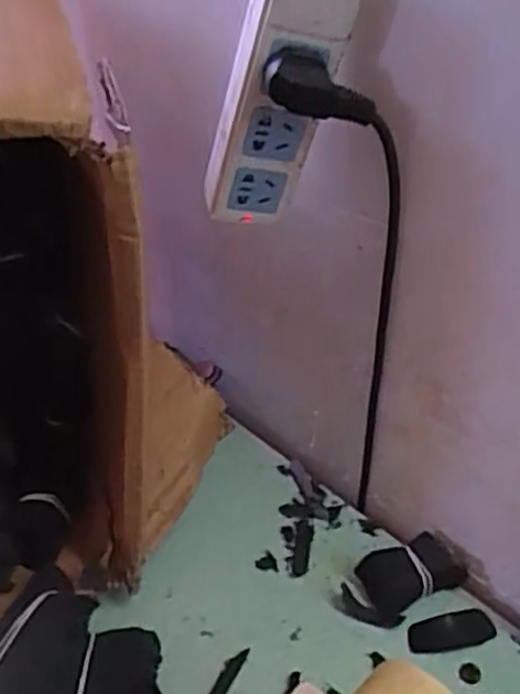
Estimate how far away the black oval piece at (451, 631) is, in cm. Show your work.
Opposite edges: (407, 641), (494, 624)
Actual span ≈ 6.4 cm
Span in pixels = √((494 - 407)² + (641 - 624)²) = 89 px
Focal length ≈ 730 px
Distance from the camera = focal length · actual span / span in pixels = 730 · 6.4 / 89 = 52.5 cm
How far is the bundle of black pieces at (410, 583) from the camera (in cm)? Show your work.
Opposite edges: (345, 613), (448, 549)
Actual span ≈ 9.0 cm
Span in pixels = √((448 - 345)² + (613 - 549)²) = 121 px
Distance from the camera = focal length · actual span / span in pixels = 730 · 9.0 / 121 = 54.3 cm
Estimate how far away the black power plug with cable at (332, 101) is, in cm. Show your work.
Opposite edges: (267, 60), (366, 503)
Actual span ≈ 31.2 cm
Span in pixels = √((366 - 267)² + (503 - 60)²) = 454 px
Distance from the camera = focal length · actual span / span in pixels = 730 · 31.2 / 454 = 50.2 cm
